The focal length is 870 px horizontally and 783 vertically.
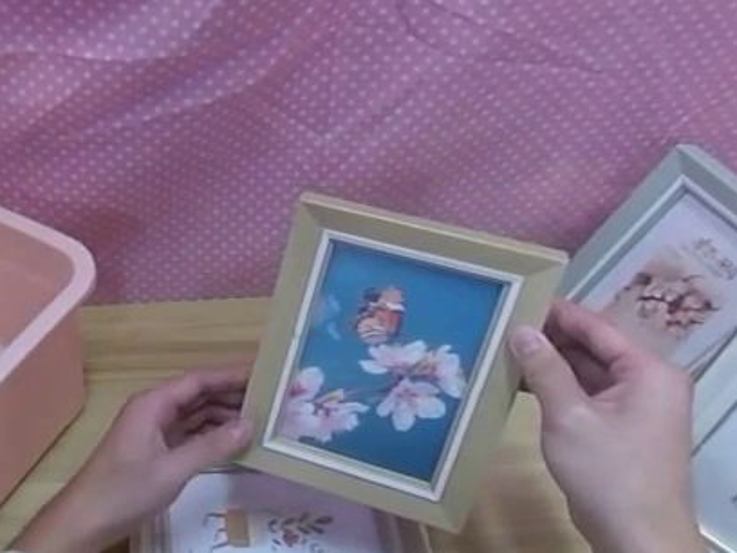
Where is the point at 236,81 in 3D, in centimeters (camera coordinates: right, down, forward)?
(-8.5, -14.3, 56.3)

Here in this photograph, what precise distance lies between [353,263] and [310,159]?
174 millimetres

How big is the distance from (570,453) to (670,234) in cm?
28.5

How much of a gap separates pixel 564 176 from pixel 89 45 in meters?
0.378

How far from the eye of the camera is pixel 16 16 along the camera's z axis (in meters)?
0.501

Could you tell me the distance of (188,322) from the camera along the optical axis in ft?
2.436

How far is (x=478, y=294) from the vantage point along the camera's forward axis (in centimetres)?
50.6

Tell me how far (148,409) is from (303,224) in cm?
15.8

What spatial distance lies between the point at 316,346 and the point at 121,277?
260 mm

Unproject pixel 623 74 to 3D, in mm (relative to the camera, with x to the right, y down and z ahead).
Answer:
(167, -152, 638)

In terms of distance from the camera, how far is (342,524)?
62.0 cm

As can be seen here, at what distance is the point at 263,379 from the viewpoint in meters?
0.519

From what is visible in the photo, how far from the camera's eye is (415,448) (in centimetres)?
53.9

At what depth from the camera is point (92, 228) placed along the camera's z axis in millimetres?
650

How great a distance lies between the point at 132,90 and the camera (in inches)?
21.55

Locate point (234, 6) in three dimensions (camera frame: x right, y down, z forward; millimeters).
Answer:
(-77, -177, 501)

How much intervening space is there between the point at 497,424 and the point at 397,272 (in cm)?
10.7

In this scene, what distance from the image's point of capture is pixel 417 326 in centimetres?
51.8
